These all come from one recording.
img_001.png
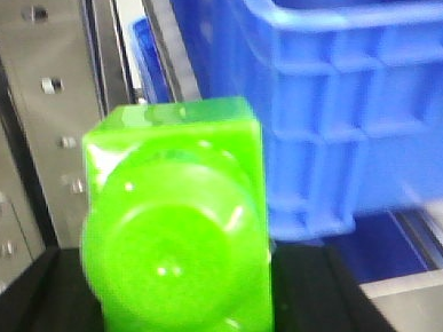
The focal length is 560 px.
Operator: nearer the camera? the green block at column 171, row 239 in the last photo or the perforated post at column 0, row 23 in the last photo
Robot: The green block
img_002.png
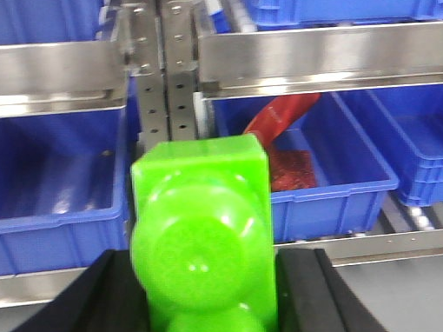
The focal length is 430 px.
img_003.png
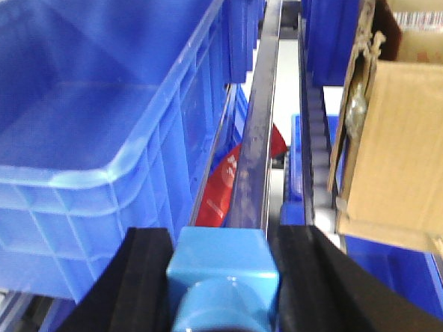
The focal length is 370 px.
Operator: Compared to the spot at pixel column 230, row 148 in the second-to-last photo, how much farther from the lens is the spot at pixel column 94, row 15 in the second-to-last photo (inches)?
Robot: 19.7 inches
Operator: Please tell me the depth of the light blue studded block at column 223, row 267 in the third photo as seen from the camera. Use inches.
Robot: 3.7 inches
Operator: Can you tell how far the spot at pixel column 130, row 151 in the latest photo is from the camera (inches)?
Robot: 9.7 inches
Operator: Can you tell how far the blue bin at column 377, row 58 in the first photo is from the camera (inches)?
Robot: 12.1 inches
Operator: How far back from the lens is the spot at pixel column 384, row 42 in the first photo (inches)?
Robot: 11.8 inches
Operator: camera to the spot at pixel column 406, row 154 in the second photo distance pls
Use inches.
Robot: 43.1 inches
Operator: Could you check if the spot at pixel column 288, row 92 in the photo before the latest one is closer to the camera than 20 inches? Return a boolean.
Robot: False
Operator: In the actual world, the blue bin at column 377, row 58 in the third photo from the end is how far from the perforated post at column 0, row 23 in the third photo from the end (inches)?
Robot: 7.9 inches
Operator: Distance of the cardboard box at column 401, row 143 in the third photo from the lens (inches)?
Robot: 12.3 inches
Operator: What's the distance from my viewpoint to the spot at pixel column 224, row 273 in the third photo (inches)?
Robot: 3.7 inches
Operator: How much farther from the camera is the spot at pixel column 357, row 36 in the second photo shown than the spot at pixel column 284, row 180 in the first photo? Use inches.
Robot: 11.7 inches
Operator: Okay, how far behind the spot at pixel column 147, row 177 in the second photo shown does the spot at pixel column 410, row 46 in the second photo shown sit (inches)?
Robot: 23.2 inches
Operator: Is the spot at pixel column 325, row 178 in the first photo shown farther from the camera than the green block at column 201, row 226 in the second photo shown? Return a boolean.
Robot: True
